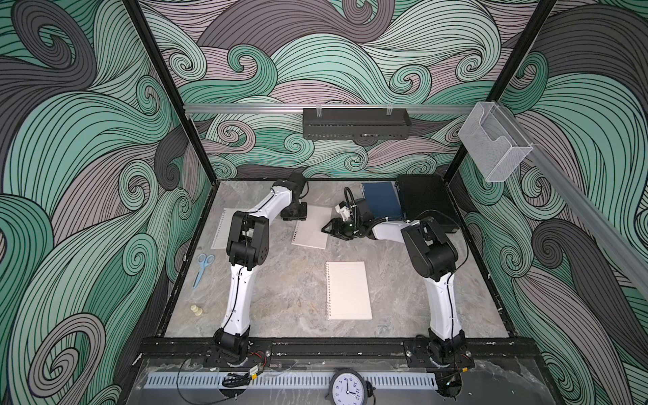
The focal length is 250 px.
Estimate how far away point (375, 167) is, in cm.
122.9
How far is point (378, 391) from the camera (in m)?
0.692
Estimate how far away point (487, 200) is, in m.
0.992
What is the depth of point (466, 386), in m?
0.701
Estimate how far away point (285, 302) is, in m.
0.852
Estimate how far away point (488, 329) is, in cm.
79.4
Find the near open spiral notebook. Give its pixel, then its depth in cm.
(347, 298), 85.1 cm
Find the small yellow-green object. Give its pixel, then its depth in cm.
(197, 311), 80.6 cm
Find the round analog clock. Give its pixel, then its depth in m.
(347, 386), 0.675 m
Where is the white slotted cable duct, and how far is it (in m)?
(153, 380), 0.710 m
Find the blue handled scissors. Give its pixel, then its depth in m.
(204, 260), 0.944 m
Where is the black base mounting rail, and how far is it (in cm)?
(177, 348), 76.2 cm
